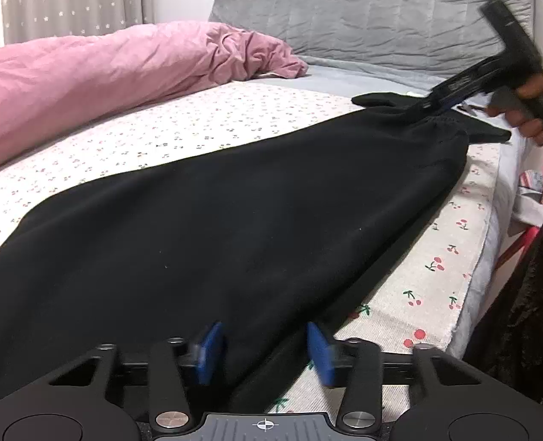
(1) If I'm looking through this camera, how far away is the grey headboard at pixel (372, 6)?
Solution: The grey headboard at pixel (372, 6) is at a depth of 40.4 inches.
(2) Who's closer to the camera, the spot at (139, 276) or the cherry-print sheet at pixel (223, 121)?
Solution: Comparing how far the spot at (139, 276) and the cherry-print sheet at pixel (223, 121) are from the camera, the nearer is the spot at (139, 276).
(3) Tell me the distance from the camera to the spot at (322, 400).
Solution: The spot at (322, 400) lies at roughly 4.7 inches from the camera.
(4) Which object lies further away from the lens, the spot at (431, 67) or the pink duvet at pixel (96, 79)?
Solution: Of the spot at (431, 67) and the pink duvet at pixel (96, 79), the more distant from the viewpoint is the spot at (431, 67).
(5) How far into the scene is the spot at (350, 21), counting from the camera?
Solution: The depth at the spot at (350, 21) is 43.6 inches.
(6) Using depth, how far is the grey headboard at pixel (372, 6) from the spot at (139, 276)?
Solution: The segment joining the grey headboard at pixel (372, 6) and the spot at (139, 276) has a length of 52.7 inches.
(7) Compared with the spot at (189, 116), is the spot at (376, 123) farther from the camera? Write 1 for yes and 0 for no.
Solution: 0
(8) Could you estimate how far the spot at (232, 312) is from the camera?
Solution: The distance between the camera and the spot at (232, 312) comes out to 5.9 inches.
